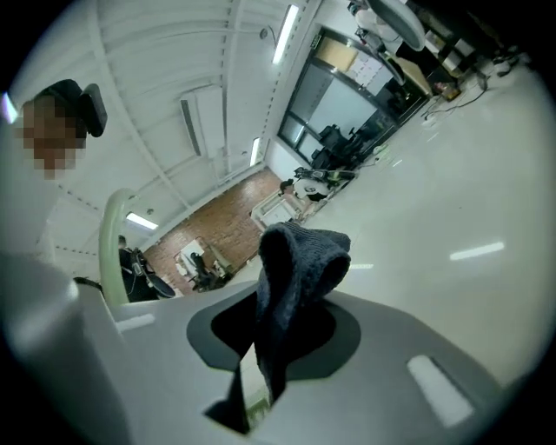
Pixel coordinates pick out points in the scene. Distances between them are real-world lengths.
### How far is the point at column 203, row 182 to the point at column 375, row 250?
Straight line: 444.4cm.

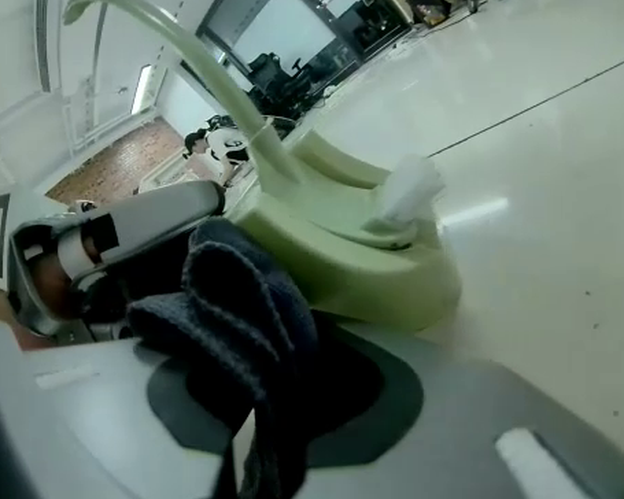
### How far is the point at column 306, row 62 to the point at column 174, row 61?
Straight line: 281.2cm.

